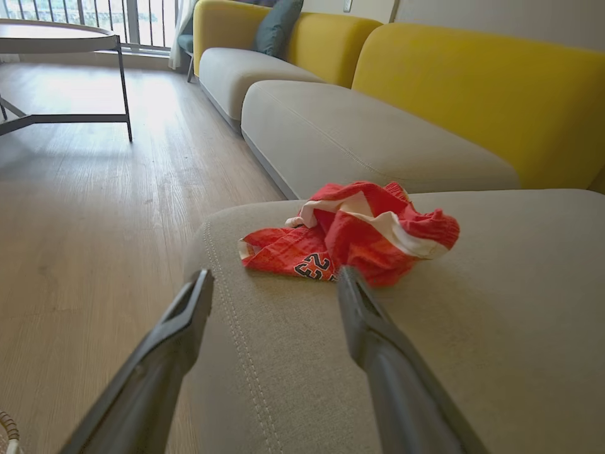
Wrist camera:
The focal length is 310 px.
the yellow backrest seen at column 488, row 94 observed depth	1099 mm.
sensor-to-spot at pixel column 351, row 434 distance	223 mm.
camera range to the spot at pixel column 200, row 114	2016 mm.
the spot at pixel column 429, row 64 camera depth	1289 mm.
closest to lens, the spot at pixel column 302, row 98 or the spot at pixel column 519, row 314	The spot at pixel column 519, row 314.
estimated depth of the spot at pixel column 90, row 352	586 mm.
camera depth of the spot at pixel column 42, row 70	2443 mm.
